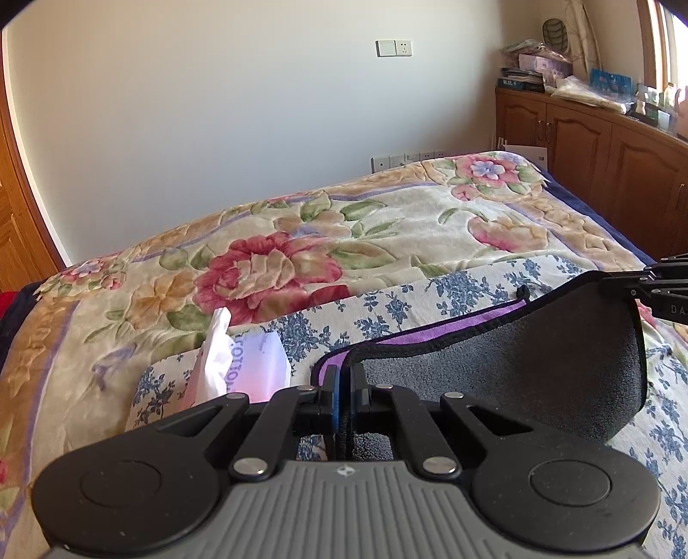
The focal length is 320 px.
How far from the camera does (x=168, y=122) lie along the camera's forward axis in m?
1.068

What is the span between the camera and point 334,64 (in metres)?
1.111

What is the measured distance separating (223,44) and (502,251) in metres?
1.312

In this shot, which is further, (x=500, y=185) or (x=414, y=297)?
(x=500, y=185)

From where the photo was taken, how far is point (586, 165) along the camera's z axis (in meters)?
0.950

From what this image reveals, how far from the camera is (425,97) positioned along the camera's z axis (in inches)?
50.47

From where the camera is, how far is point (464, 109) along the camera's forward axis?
134.7cm

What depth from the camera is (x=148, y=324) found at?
1.507 feet

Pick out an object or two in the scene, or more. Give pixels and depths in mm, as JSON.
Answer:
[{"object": "towel", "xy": [538, 365], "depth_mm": 193}, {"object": "floral blanket", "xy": [301, 259], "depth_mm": 540}, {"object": "wooden cabinet", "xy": [603, 150], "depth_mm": 833}, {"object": "white tissue pack", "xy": [241, 365], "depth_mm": 269}]

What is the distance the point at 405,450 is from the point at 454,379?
13.3cm

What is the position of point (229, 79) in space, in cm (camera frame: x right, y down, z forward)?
(-48.9, -91.1, 104.1)

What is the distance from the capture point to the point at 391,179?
0.725m

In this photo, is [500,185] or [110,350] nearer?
[110,350]

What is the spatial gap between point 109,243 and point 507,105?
215.5 cm

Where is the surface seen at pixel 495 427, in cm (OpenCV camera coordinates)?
(4.1, 3.6, 7.8)

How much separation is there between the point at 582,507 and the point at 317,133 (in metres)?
1.484

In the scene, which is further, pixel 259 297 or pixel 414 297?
pixel 259 297

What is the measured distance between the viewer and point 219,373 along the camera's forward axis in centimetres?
23.8
